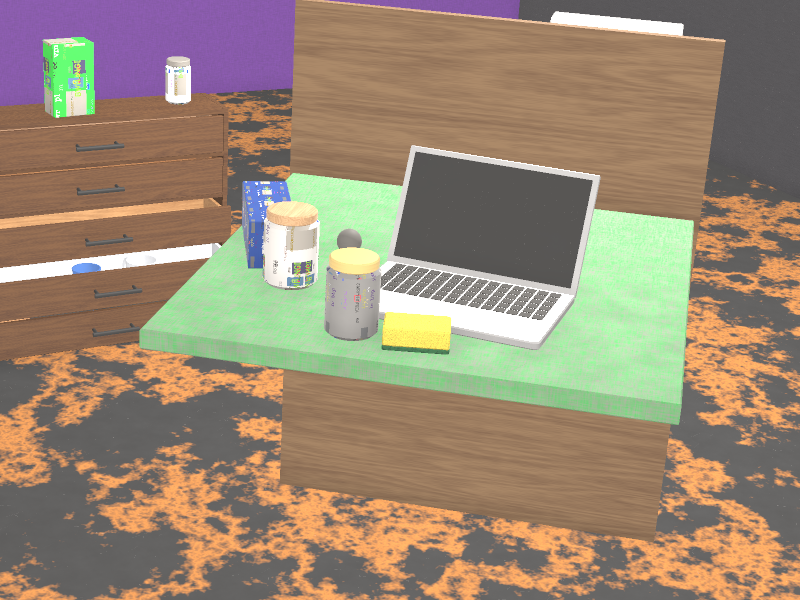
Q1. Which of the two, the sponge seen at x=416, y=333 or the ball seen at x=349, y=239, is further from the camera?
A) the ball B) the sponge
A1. A

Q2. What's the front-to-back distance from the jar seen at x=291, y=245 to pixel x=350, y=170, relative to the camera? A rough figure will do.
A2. 0.6 m

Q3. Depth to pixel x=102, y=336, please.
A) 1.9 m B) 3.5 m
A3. B

